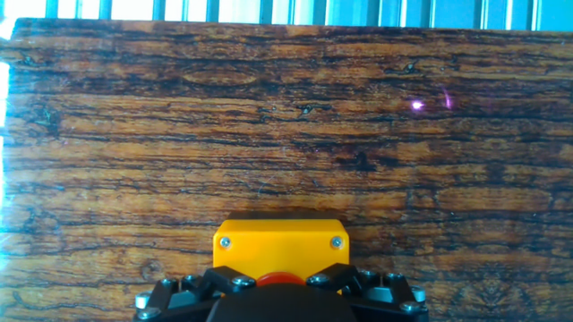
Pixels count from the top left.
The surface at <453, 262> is 0.0 cm above the tabletop.
